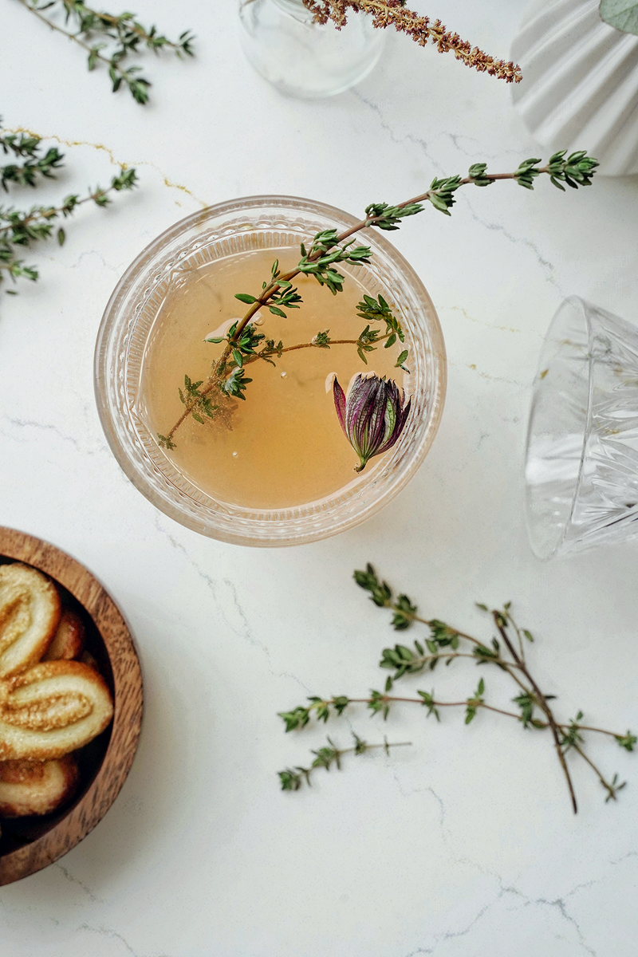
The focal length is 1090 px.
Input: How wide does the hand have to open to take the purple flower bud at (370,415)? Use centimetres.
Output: approximately 1.9 cm
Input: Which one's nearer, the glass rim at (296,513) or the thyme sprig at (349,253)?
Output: the thyme sprig
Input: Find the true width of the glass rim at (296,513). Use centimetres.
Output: approximately 9.8 cm
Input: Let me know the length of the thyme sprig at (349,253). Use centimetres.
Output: approximately 12.6 cm
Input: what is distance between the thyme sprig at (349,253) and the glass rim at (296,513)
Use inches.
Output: approximately 3.3 in
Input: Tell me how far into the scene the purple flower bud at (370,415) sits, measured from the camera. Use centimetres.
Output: approximately 29.3 cm
